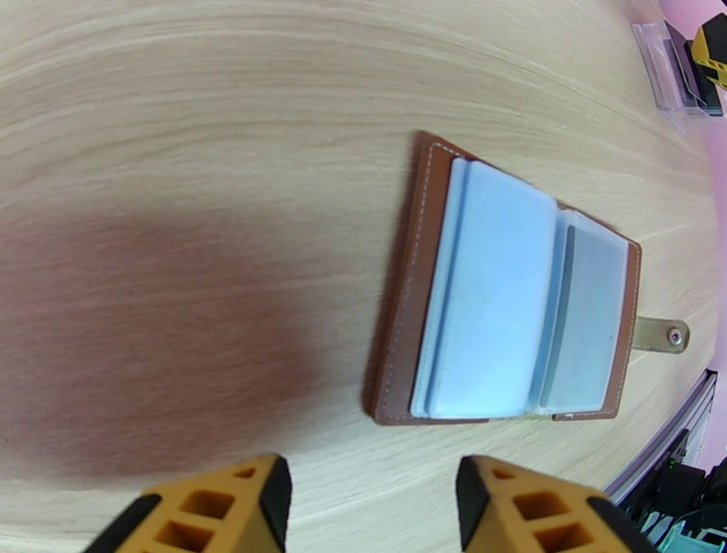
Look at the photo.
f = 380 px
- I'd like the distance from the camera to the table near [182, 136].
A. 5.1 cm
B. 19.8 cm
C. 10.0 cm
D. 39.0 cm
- C
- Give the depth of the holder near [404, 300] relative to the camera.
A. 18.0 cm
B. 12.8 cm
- B
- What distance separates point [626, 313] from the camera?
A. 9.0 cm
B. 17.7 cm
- B
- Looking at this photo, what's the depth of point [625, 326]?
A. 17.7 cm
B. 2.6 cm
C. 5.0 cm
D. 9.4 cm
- A
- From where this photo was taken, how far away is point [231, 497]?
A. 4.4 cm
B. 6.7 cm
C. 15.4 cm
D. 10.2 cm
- B
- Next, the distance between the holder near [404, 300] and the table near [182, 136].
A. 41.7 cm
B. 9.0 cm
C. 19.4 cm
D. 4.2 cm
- B
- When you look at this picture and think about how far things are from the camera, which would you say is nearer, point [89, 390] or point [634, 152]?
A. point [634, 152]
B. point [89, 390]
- B
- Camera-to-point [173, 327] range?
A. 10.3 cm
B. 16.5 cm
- A
